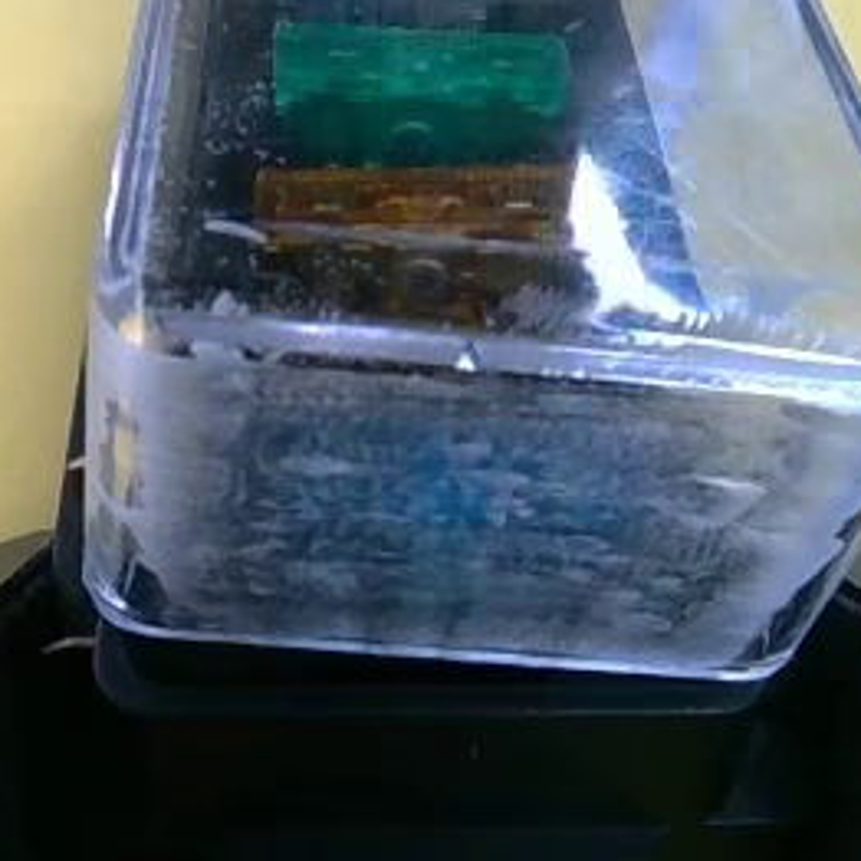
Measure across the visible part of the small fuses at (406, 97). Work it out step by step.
Physical size ≈ 1.7 cm
Opposite edges: (274, 90), (566, 106)
Size in pixels = √((566 - 274)² + (106 - 90)²) = 292 px
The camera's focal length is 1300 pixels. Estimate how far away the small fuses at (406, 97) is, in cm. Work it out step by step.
Distance from the camera = focal length · physical size / size in pixels = 1300 · 1.7 / 292 = 7.6 cm
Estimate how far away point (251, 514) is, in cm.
6.5
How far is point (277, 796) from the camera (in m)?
0.076
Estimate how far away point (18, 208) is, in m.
0.138
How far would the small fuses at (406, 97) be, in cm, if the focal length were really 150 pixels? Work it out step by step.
Distance from the camera = focal length · physical size / size in pixels = 150 · 1.7 / 292 = 0.9 cm
